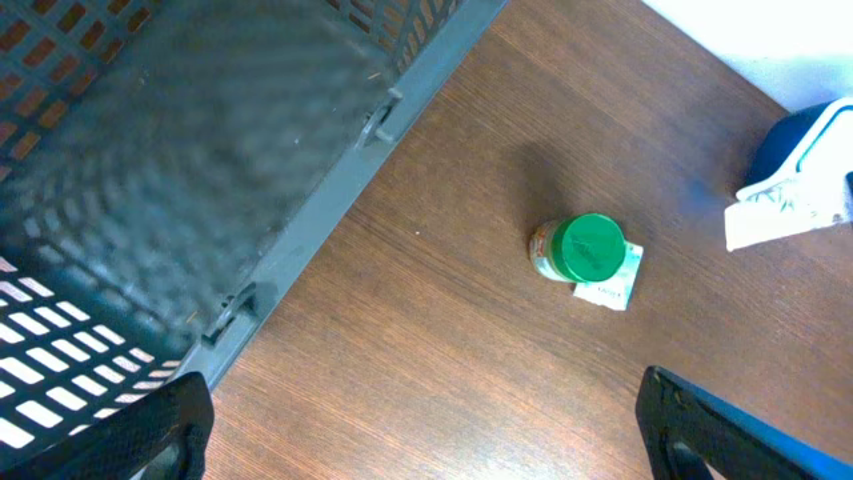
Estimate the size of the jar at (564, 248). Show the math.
Physical size ≈ 9.5 cm
Opposite edges: (529, 248), (625, 248)
Size in the image = 625 - 529 = 96 px
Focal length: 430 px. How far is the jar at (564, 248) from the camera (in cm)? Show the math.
Distance = focal length × physical size / size in the image = 430 × 9.5 / 96 = 42.6 cm
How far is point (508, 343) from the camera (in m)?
0.477
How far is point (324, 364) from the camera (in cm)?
44.6
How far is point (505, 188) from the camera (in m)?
0.487
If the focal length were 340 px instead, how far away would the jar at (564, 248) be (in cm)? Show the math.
Distance = focal length × physical size / size in the image = 340 × 9.5 / 96 = 33.6 cm
